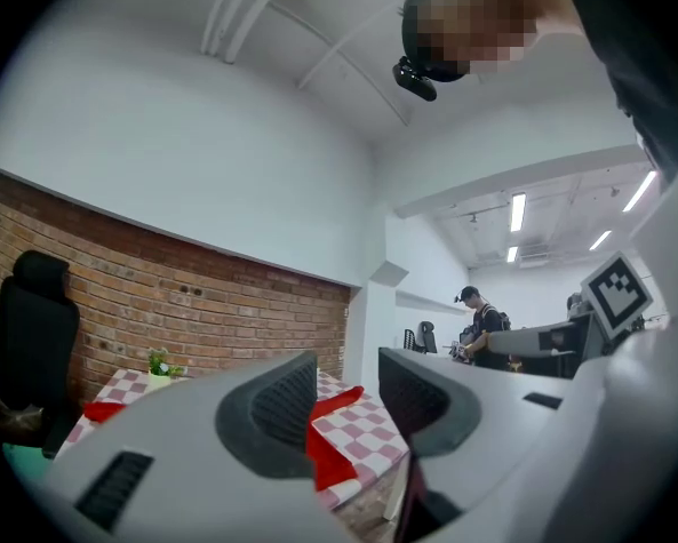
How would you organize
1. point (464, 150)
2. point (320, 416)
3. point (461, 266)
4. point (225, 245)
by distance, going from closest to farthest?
1. point (320, 416)
2. point (225, 245)
3. point (464, 150)
4. point (461, 266)

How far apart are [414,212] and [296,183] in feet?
3.403

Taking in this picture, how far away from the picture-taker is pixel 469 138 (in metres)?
0.958

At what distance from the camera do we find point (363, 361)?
1199 mm

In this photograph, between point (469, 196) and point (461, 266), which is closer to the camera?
point (469, 196)

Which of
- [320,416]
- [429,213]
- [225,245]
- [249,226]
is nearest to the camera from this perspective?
[320,416]

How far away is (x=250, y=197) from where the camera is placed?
83.0 cm

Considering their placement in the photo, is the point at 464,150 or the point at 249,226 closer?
the point at 249,226

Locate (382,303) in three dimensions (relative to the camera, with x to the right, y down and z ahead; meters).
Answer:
(0.366, 0.273, 1.423)

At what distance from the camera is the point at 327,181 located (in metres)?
1.219

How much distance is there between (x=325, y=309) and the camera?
4.160 ft

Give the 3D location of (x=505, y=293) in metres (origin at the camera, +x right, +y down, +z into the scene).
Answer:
(5.032, 0.693, 3.941)

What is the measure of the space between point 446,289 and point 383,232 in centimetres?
249.1

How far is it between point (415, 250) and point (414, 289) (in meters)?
0.555

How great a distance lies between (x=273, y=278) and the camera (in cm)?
103.0

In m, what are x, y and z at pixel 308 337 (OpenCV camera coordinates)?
(-0.214, 0.458, 1.144)

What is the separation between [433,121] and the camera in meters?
1.217

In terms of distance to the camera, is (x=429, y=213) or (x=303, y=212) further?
(x=429, y=213)

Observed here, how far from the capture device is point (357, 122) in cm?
148.5

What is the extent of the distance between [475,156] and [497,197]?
1.935 meters

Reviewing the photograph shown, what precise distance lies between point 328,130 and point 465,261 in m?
5.413

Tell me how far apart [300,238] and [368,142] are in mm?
1598

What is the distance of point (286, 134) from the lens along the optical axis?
991 millimetres
